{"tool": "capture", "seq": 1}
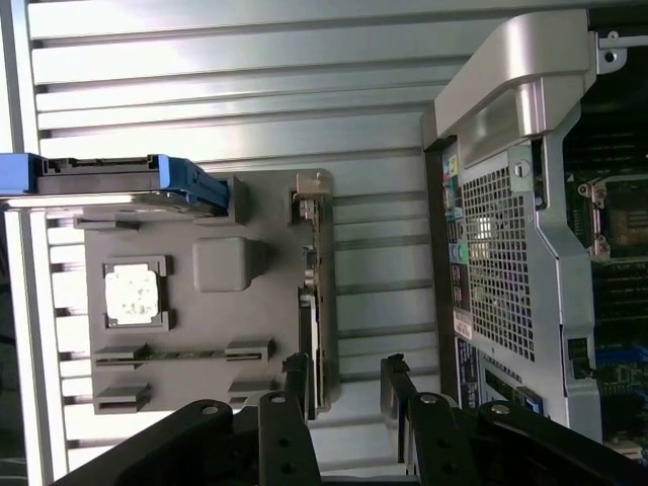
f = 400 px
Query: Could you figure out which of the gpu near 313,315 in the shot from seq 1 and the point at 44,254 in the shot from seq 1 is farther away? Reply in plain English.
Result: The point at 44,254 in the shot from seq 1, I'd say.
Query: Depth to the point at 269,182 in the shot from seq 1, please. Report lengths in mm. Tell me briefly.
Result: Estimated at 351 mm.
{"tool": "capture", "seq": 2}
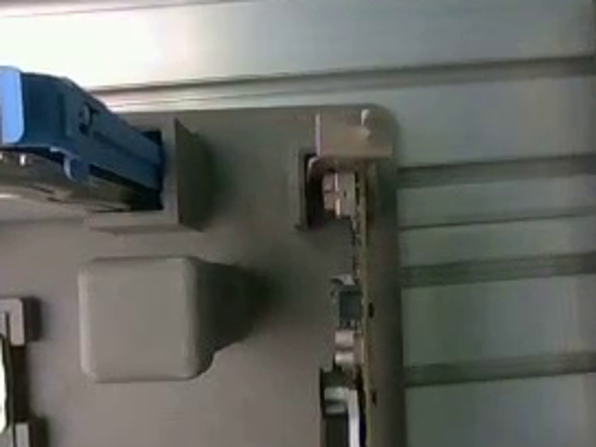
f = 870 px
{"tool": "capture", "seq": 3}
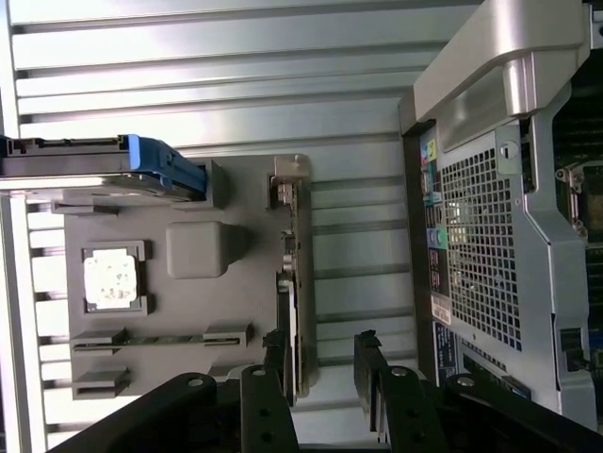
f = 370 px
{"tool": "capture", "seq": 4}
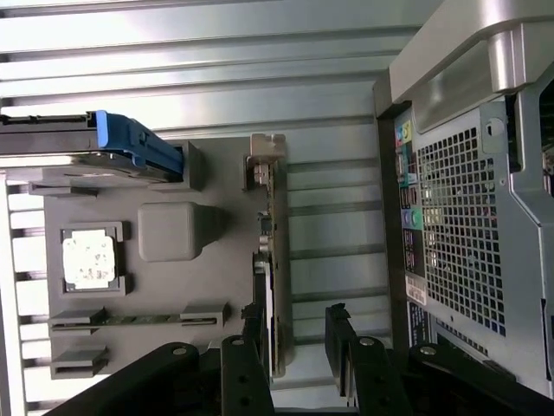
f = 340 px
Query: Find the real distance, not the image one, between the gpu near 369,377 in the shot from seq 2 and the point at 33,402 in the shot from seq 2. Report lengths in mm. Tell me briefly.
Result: Straight line: 151 mm.
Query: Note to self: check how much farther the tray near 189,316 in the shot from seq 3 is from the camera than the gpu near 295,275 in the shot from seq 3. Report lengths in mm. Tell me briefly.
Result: By about 74 mm.
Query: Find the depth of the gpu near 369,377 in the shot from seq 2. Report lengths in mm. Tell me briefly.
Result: Maybe 262 mm.
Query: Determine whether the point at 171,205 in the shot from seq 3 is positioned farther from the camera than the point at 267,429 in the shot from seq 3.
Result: yes
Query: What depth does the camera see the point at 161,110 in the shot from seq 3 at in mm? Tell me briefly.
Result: Around 333 mm.
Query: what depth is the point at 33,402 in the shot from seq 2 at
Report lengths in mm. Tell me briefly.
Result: About 344 mm.
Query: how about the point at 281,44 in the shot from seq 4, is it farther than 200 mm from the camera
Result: yes
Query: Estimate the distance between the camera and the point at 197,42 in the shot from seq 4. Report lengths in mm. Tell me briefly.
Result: Roughly 310 mm from the viewpoint.
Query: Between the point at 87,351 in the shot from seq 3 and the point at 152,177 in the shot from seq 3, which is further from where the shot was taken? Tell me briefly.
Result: It's the point at 87,351 in the shot from seq 3.
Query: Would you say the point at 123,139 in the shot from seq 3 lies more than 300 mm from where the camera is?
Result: no
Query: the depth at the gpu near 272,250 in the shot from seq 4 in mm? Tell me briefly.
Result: Maybe 231 mm.
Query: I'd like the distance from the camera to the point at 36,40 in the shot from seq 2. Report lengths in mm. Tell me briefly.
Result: About 360 mm from the camera.
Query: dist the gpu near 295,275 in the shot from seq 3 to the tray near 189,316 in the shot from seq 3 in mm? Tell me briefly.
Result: roughly 128 mm
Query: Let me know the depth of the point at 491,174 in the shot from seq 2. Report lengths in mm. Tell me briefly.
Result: Around 341 mm.
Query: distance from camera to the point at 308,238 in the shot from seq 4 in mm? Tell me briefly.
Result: Looks like 313 mm.
